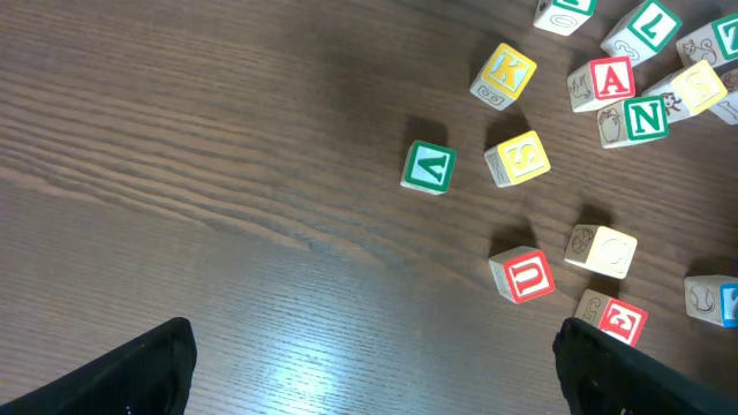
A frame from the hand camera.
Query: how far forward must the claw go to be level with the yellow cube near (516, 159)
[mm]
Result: 177 mm
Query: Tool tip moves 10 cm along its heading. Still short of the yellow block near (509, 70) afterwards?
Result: Yes
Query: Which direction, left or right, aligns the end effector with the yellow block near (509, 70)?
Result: Right
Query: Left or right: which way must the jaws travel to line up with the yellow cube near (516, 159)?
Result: Right
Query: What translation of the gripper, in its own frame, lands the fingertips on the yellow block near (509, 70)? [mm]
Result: Right by 96 mm, up by 44 mm, forward by 206 mm
